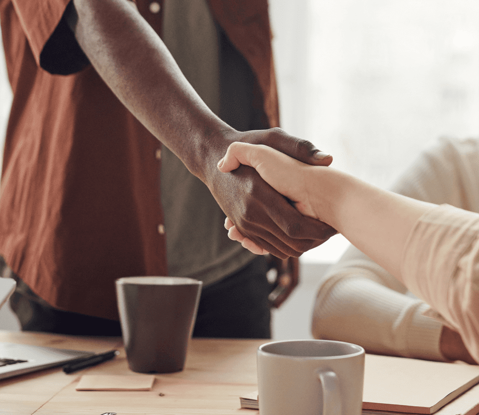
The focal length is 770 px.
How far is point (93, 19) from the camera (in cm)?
85.9
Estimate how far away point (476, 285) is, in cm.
56.4
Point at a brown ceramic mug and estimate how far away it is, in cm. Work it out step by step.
Position in the image: (157, 320)
Edge pixels: (154, 372), (160, 276)
Size in the image = sqrt((160 - 154)^2 + (372 - 276)^2) = 96 px
Actual size: about 10.4 cm
Depth = focal length * actual size / size in the image = 770 * 10.4 / 96 = 83.4 cm
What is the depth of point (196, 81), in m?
1.117
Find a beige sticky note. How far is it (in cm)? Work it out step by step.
Position in the image: (115, 382)
Edge pixels: (78, 383), (154, 381)
Size in the image = sqrt((154 - 78)^2 + (383 - 381)^2) = 76 px
Actual size: about 7.7 cm
Depth = focal length * actual size / size in the image = 770 * 7.7 / 76 = 78.0 cm
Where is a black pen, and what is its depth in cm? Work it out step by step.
Position in the image: (88, 361)
Edge pixels: (63, 369), (118, 352)
Size in the image = sqrt((118 - 63)^2 + (369 - 352)^2) = 58 px
Actual size: about 6.3 cm
Depth = focal length * actual size / size in the image = 770 * 6.3 / 58 = 83.6 cm
